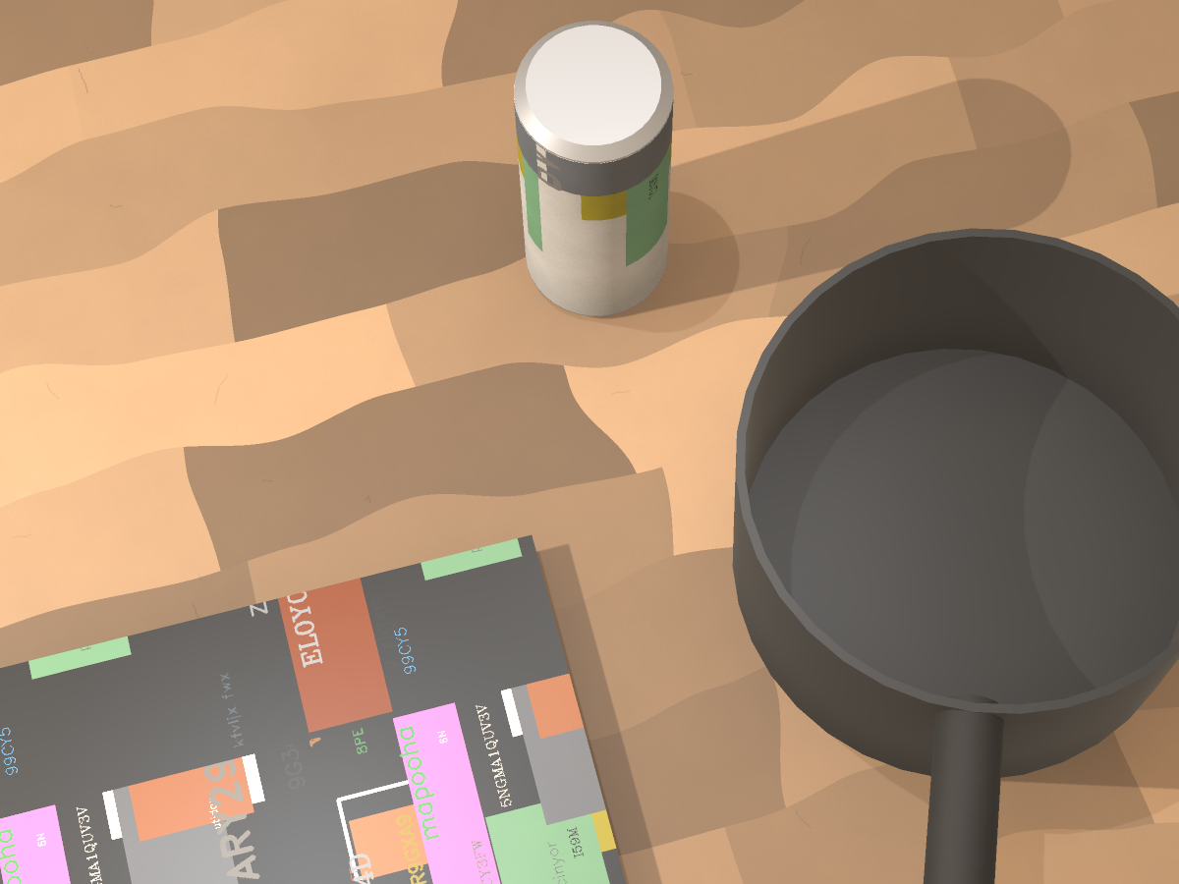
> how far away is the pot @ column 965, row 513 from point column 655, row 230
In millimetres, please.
151 millimeters.
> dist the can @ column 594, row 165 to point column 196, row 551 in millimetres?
213 millimeters.
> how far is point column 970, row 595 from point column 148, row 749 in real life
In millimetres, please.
294 millimeters.
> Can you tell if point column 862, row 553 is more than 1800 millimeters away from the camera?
No.
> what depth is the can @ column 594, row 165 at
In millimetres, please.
910 millimeters.
